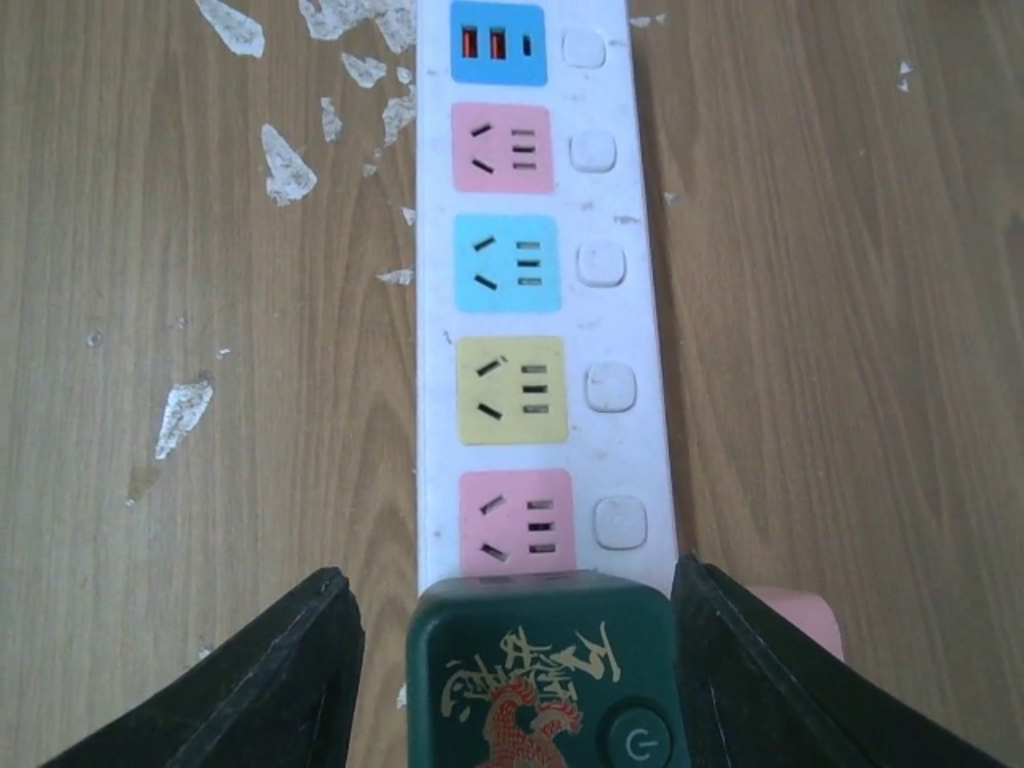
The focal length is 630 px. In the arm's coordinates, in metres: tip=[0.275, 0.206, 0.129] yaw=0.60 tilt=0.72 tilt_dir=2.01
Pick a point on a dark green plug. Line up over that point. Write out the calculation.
Dark green plug: at (541, 680)
Going straight down, the gripper lands at: (495, 587)
Error right in the picture: about 0.009 m
Error up in the picture: about -0.017 m
Picture right, in the arm's axes = (cos(yaw), sin(yaw)) = (cos(0.60), sin(0.60)) = (0.825, 0.565)
Picture up, in the arm's axes = (-sin(yaw), cos(yaw)) = (-0.565, 0.825)
Move = error right * picture right + error up * picture up = 0.009 * (0.825, 0.565) + (-0.017) * (-0.565, 0.825) = (0.017, -0.009) m
Goal = tip + move = (0.275, 0.206) + (0.017, -0.009) = (0.292, 0.197) m
Distance to move = sqrt(0.017^2 + (-0.009)^2) = 0.019 m
Lined up already (within 0.02 m)? 0.019 < 0.02, so yes
